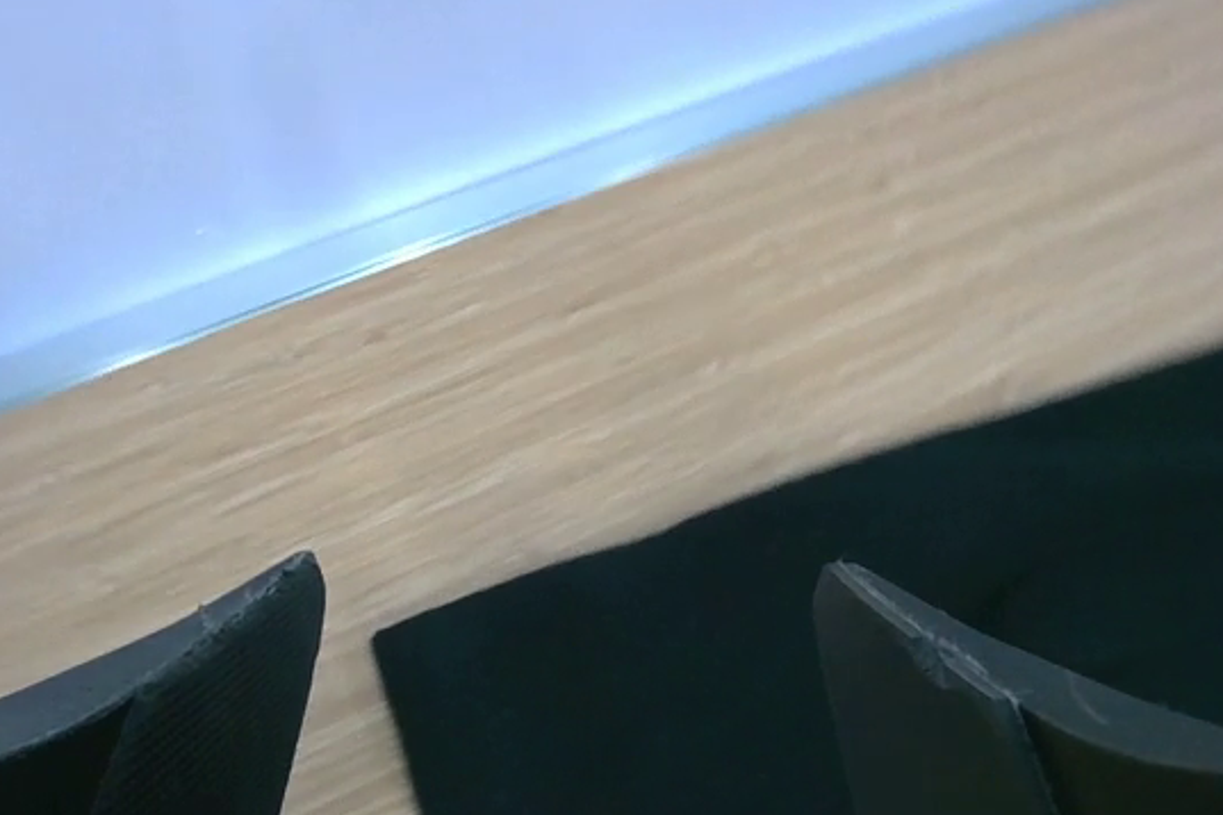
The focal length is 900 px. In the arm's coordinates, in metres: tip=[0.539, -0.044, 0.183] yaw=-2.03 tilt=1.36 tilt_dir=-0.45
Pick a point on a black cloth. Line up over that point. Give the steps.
Black cloth: at (611, 713)
Spot straight below the gripper: (596, 751)
Error right in the image ≈ 0.005 m
Error up in the image ≈ 0.012 m
Image right, in the arm's axes = (cos(yaw), sin(yaw)) = (cos(-2.03), sin(-2.03)) = (-0.443, -0.896)
Image up, in the arm's axes = (-sin(yaw), cos(yaw)) = (0.896, -0.443)
Move = error right × image right + error up × image up = 0.005 × (-0.443, -0.896) + 0.012 × (0.896, -0.443) = (0.009, -0.010) m
Target = tip + move = (0.539, -0.044) + (0.009, -0.010) = (0.548, -0.054) m
Length of the move = √(0.009² + (-0.010)²) = 0.013 m
Lined up before moving (within 0.02 m)? 0.013 < 0.02, so yes
